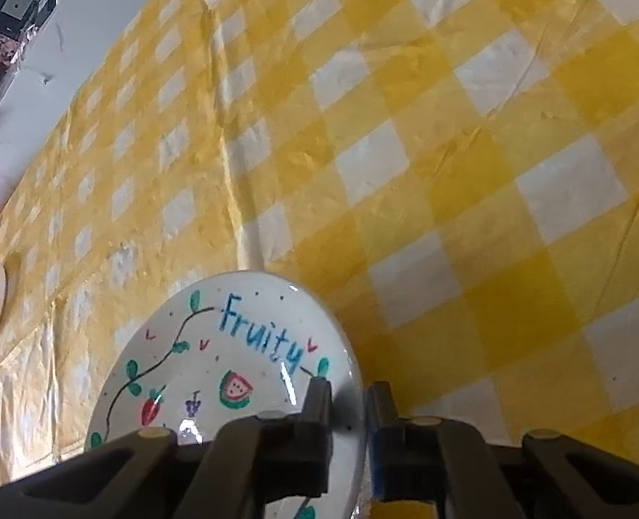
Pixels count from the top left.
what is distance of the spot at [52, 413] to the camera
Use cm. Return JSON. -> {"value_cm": 37.0}
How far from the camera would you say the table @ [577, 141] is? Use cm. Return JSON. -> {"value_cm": 15.9}
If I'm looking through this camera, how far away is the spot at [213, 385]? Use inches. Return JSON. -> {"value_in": 7.7}
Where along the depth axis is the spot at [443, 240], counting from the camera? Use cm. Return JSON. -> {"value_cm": 18.5}
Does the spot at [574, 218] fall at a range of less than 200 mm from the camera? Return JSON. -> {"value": true}
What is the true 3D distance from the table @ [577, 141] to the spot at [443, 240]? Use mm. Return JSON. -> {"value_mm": 58}
